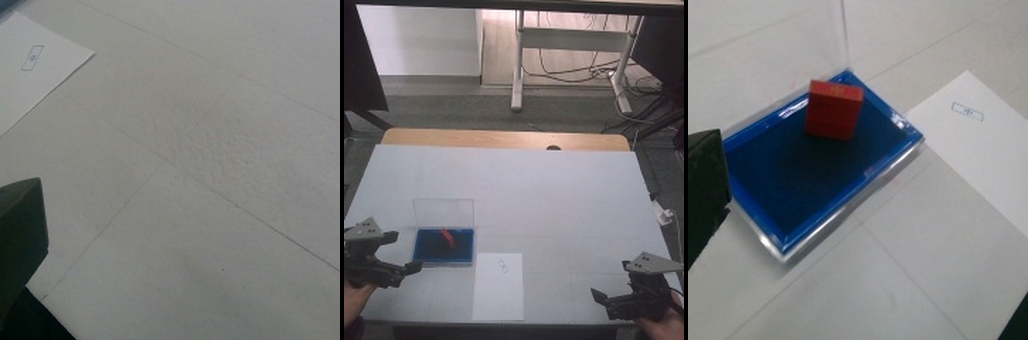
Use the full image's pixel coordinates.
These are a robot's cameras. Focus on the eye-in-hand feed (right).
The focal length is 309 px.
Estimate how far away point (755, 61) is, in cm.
25.7
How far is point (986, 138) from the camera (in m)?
0.267
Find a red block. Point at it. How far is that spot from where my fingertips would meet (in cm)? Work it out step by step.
Where the fingertips would meet: pixel (873, 156), depth: about 10.8 cm
Red block: pixel (834, 108), depth: about 19.4 cm
Ahead = object depth - fingertip depth = 19.4 - 10.8 = 8.6 cm
Right of the fingertips: about -2.0 cm
Down from the fingertips: about -3.4 cm
Straight-line distance = sqrt(ahead^2 + right^2 + down^2) = sqrt(8.6^2 + (-2.0)^2 + (-3.4)^2) = 9.5 cm
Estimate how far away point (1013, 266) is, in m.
0.213
